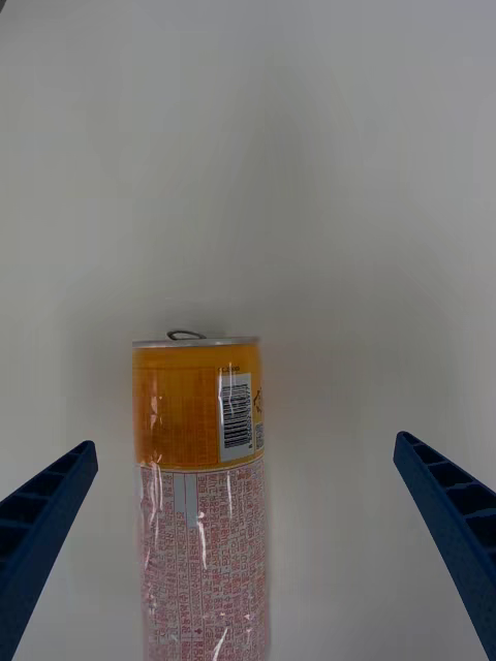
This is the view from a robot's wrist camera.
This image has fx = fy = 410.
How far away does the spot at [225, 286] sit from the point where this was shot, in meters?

It's about 0.195 meters away.

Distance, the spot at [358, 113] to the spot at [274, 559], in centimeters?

Roughly 21.6 centimeters.

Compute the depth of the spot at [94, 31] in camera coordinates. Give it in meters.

Close to 0.201 meters.

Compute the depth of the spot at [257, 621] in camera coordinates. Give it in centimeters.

Around 15.2 centimeters.

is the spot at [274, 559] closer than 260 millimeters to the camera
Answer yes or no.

yes

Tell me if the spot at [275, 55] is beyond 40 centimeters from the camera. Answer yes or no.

no

